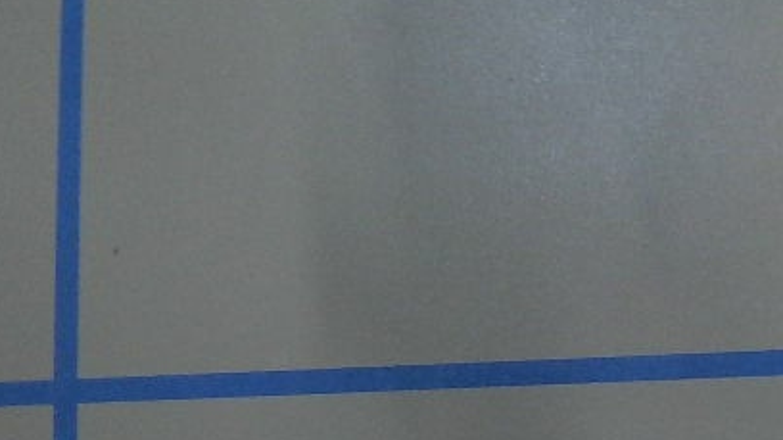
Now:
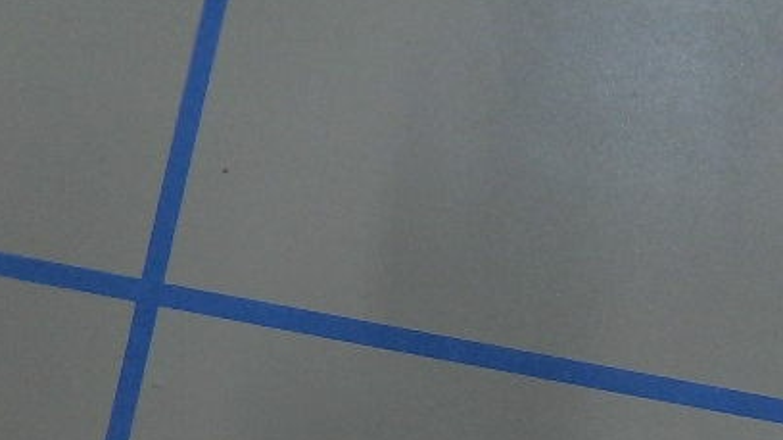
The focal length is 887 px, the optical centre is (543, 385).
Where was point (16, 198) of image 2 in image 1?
out of view
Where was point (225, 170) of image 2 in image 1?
[115, 250]
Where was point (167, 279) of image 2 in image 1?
[81, 374]
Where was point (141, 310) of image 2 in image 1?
[60, 412]
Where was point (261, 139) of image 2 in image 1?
[145, 210]
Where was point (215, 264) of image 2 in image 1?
[125, 347]
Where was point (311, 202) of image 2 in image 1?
[209, 263]
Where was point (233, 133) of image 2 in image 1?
[115, 211]
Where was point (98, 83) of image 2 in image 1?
out of view
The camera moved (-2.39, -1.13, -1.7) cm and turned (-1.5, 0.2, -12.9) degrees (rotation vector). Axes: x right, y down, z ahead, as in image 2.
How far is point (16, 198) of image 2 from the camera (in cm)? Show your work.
In image 1: out of view, so can't triangulate
Estimated depth ≈ 38.1 cm
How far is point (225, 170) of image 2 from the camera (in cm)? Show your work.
In image 1: (115, 250)
Lens distortion: small
Corrected for the turn = (115, 250) rotated by (1.5, -0.2, 12.9) degrees = (153, 133)
Disparity in x = 153 - 225 = -72 px
Pixels from centre = 153 - 543 = -390 px
Depth = (focal length × move right - pixels from centre × move ahead) / disparity = (887 × (-2.39) - (-390) × (-1.7)) / (-72) = (-2119.93 - 663) / (-72) = -2782.93 / (-72) = 38.7 cm
